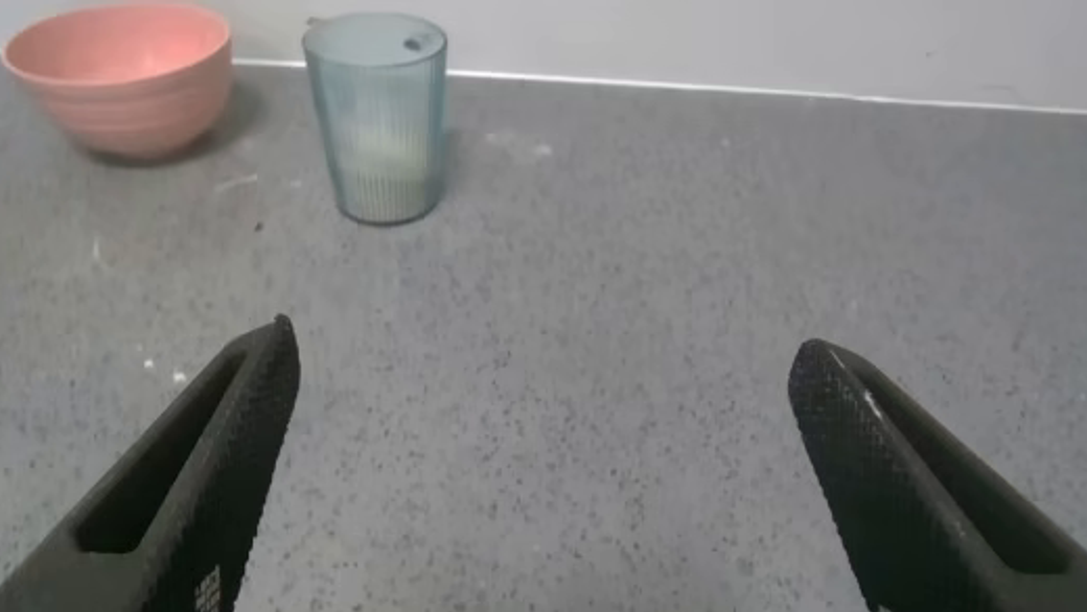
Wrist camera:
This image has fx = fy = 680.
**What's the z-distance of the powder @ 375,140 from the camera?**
40.4 centimeters

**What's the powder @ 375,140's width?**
6.4 centimeters

